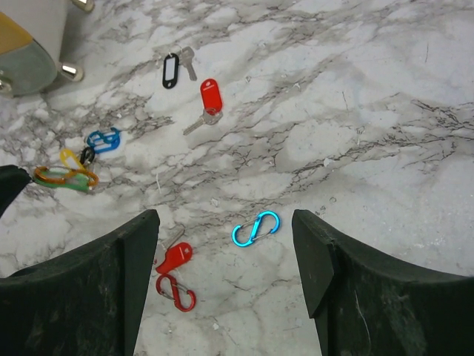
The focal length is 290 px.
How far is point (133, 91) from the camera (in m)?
0.393
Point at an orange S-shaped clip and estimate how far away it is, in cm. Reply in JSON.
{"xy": [175, 285], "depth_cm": 30.6}
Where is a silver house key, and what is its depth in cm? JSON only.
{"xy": [187, 52], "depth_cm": 37.4}
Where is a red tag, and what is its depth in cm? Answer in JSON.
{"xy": [209, 88], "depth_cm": 34.7}
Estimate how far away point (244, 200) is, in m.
0.303
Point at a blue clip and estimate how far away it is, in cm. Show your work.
Location: (257, 222)
Edges: (232, 240), (278, 217)
Size in the image = √((278 − 232)² + (240 − 217)²) = 51 px
Actual size ≈ 5.2 cm
Depth = focal length × actual size ÷ size in the image = 290 × 5.2 ÷ 51 = 29.6 cm
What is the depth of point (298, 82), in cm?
31.0
